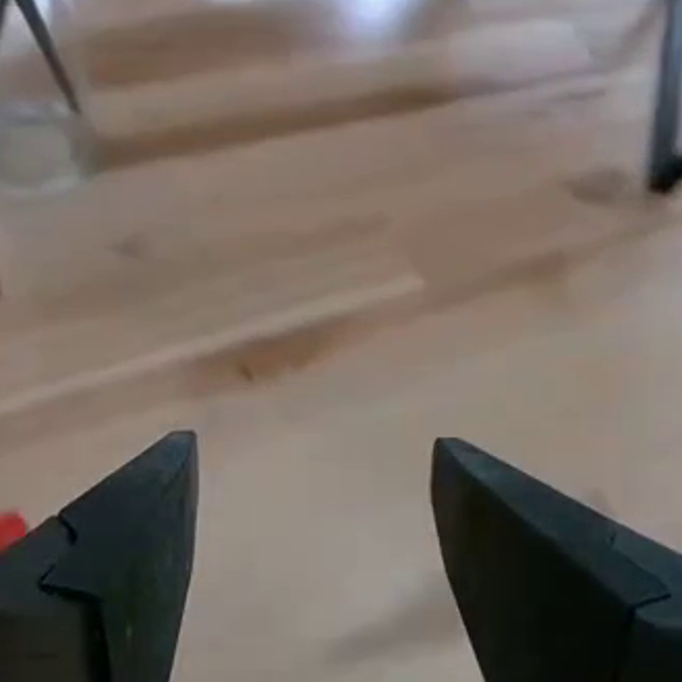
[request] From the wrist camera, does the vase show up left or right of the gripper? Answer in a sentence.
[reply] Horizontally, the vase is offset from the gripper to the left.
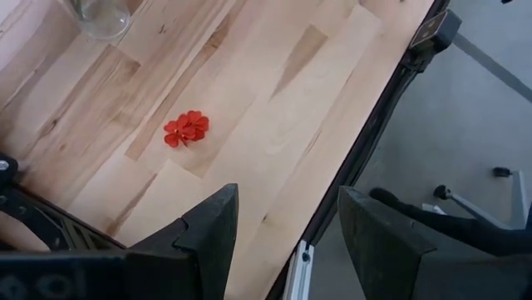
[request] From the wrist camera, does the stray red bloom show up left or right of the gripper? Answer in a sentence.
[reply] Horizontally, the stray red bloom is offset from the gripper to the left.
